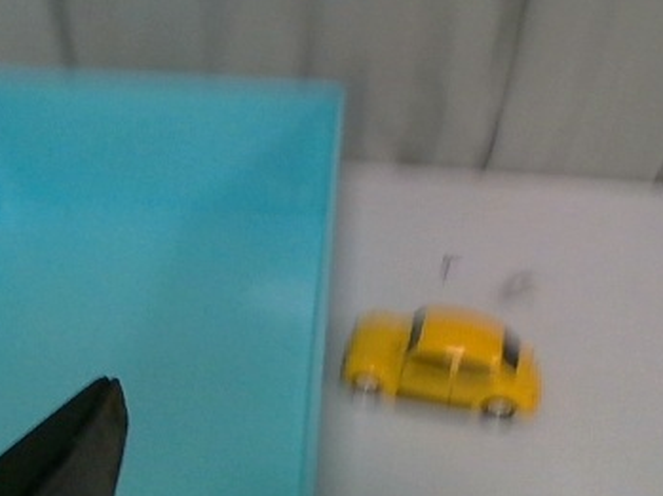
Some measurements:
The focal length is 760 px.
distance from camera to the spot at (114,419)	9.9 cm
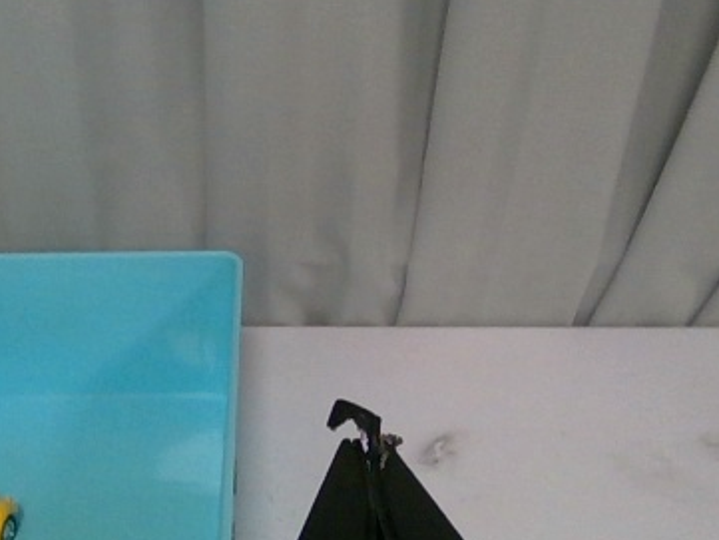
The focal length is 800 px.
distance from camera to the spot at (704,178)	53.1 cm
